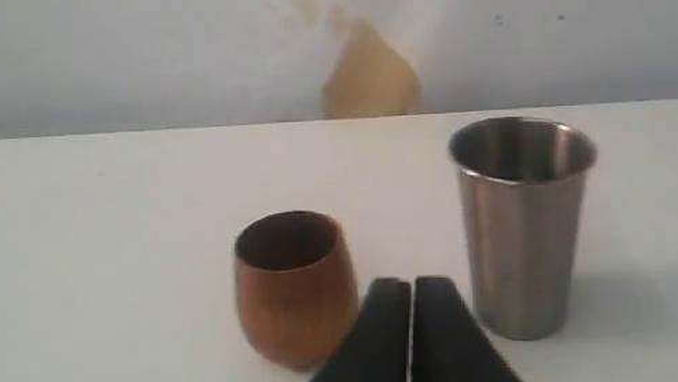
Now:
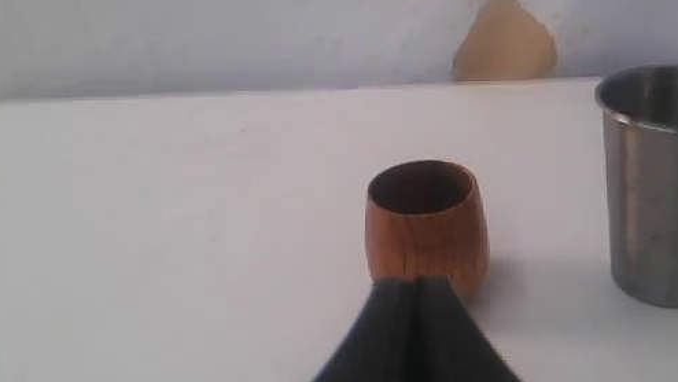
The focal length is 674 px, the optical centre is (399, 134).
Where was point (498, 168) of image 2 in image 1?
[366, 206]
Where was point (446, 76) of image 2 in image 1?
[315, 108]
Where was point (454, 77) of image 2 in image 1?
[323, 109]
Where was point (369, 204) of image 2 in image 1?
[237, 261]
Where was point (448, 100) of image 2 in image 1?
[316, 136]
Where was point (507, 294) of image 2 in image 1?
hidden
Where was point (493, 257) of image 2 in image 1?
[362, 301]
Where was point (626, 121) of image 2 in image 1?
[475, 174]
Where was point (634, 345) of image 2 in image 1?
hidden
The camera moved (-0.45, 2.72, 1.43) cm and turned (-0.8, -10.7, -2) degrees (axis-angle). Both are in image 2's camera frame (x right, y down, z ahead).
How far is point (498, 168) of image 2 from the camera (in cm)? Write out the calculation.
In image 1: (366, 206)
Lens distortion: small
Without the rotation = (366, 206) rotated by (0.8, 10.7, 2) degrees = (490, 198)
Shift in y = 198 − 168 = 30 px
Pixels from centre = 198 − 134 = 64 px
Depth = (focal length × move down − pixels from centre × move ahead) ÷ shift = (674 × 2.72 − 64 × 1.43) ÷ 30 = (1833.28 − 91.52) ÷ 30 = 1741.76 ÷ 30 = 58.1 cm
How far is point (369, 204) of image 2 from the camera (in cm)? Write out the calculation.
In image 1: (237, 261)
Lens distortion: small
Without the rotation = (237, 261) rotated by (0.8, 10.7, 2) degrees = (362, 245)
Shift in y = 245 − 204 = 41 px
Pixels from centre = 245 − 134 = 111 px
Depth = (focal length × move down − pixels from centre × move ahead) ÷ shift = (674 × 2.72 − 111 × 1.43) ÷ 41 = (1833.28 − 158.73) ÷ 41 = 1674.55 ÷ 41 = 40.8 cm
